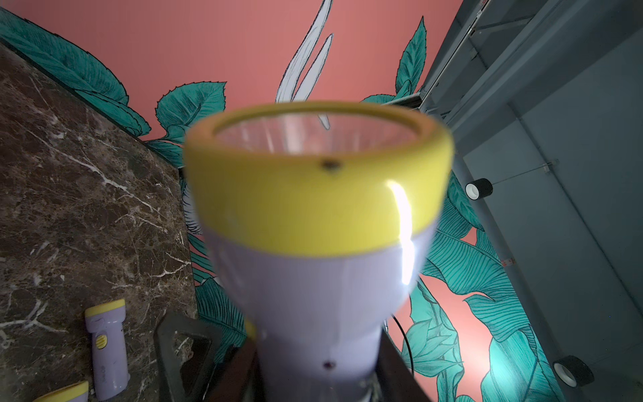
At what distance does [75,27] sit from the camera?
378 millimetres

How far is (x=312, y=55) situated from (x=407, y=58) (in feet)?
1.102

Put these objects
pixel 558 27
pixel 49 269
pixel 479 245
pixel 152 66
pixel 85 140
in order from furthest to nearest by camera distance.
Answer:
pixel 558 27, pixel 479 245, pixel 152 66, pixel 85 140, pixel 49 269

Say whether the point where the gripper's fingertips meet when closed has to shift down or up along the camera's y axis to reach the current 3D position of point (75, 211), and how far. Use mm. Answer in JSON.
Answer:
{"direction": "up", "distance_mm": 25}

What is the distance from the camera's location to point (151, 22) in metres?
0.412

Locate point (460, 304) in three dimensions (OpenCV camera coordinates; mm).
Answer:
(454, 322, 706)

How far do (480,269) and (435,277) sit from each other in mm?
151

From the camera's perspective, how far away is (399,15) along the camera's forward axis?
1.914ft

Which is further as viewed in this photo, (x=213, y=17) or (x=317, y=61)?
(x=317, y=61)

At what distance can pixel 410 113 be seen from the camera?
0.236ft

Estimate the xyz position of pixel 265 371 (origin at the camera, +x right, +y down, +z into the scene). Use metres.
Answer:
(-0.015, 0.050, 0.068)

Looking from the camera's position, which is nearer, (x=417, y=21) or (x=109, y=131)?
(x=109, y=131)

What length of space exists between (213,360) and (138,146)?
1.956 ft

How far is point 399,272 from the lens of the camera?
2.11 inches

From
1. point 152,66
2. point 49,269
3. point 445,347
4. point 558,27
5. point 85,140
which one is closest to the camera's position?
point 49,269

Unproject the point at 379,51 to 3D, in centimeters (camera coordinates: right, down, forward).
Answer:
(18.9, -39.6, 66.5)

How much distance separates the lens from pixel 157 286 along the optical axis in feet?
1.668

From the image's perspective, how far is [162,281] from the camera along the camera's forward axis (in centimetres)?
52.6

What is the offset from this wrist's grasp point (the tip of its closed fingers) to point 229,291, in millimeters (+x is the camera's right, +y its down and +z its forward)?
(-22, -27, -38)

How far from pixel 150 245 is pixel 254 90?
450mm

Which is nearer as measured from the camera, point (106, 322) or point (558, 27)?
point (106, 322)

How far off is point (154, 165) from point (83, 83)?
22.1cm

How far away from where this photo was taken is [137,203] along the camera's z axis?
51.8 centimetres

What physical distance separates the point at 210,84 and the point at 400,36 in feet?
1.755

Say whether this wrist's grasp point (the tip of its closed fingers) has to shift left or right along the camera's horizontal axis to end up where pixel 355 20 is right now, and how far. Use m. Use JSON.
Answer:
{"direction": "right", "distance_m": 0.097}

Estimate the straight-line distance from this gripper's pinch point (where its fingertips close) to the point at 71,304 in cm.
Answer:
43.1

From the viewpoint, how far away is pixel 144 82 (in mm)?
503
